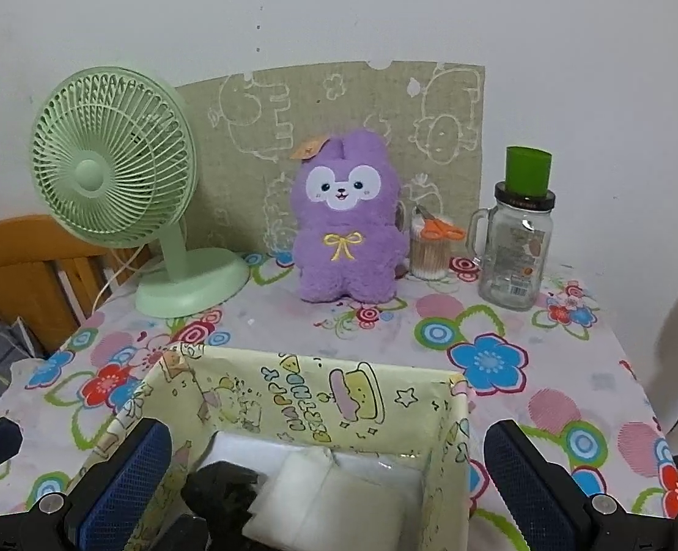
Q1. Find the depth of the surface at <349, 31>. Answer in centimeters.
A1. 42.2 centimeters.

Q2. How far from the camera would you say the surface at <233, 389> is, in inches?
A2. 9.5 inches.

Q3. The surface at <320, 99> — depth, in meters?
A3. 0.475 meters.

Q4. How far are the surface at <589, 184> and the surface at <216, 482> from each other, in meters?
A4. 0.583 meters.

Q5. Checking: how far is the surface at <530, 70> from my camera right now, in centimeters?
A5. 40.5 centimeters.

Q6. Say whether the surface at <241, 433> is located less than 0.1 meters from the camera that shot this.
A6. Nope.

